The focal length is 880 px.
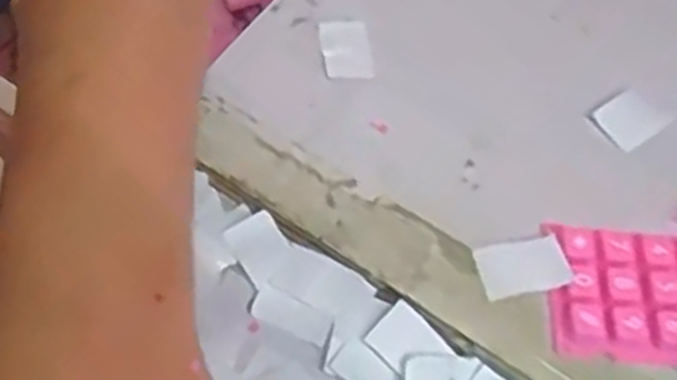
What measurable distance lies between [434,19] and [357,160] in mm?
81

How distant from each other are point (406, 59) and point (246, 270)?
116mm

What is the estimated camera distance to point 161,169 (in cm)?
24.5

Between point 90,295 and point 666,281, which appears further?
point 666,281

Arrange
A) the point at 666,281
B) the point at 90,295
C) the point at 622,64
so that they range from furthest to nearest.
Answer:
the point at 622,64
the point at 666,281
the point at 90,295

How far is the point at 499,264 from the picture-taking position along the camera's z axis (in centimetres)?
33.2

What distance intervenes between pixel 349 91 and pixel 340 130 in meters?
0.019

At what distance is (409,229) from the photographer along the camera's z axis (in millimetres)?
338

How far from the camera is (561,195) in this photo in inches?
13.90

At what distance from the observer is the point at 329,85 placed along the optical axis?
366 millimetres

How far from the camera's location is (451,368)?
0.319 meters

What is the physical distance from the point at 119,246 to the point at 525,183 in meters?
0.183

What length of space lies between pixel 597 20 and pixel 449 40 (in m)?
0.066

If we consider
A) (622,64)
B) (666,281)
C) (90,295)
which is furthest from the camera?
(622,64)

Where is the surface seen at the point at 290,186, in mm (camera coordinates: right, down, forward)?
(-19, -1, 340)

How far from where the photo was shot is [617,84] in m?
0.384

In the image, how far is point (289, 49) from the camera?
1.226 feet

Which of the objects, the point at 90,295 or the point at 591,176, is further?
the point at 591,176

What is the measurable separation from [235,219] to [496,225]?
9.7 cm

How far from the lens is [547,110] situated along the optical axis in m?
0.374

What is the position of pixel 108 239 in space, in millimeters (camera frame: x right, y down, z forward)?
(-60, 13, 221)

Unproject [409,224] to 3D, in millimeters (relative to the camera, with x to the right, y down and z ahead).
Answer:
(25, 13, 338)
